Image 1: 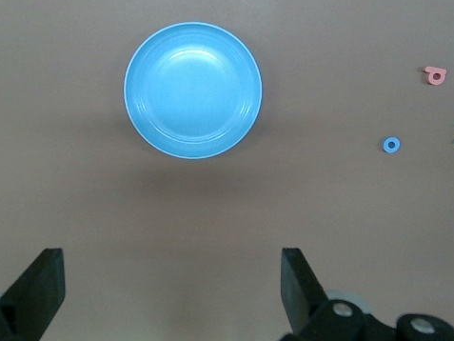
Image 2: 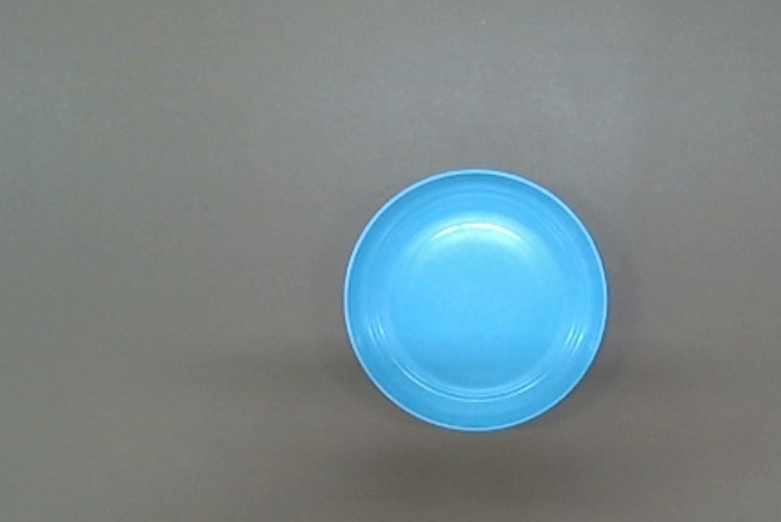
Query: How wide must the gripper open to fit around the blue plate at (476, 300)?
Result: It measures about 0.198 meters.
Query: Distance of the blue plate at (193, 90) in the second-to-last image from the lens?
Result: Estimated at 0.545 meters.
